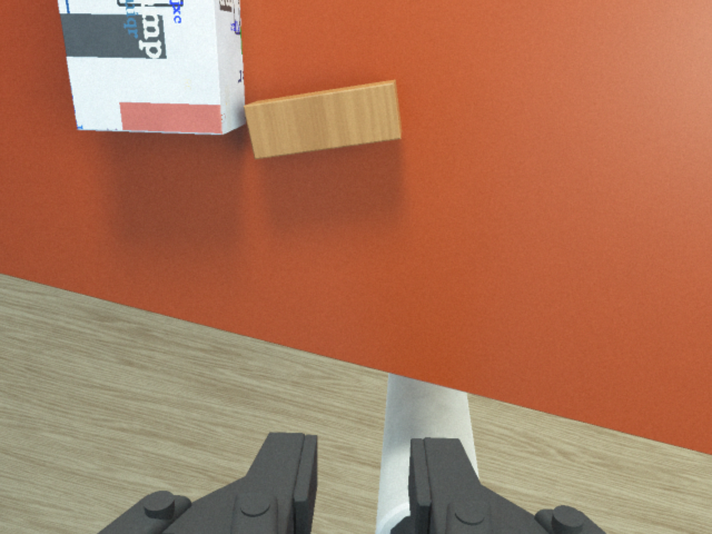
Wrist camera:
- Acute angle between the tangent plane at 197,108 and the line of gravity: 90°
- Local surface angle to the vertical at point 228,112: 0°
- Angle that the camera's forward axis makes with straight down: 22°
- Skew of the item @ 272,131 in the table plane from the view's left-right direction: 9°
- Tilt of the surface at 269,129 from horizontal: 0°
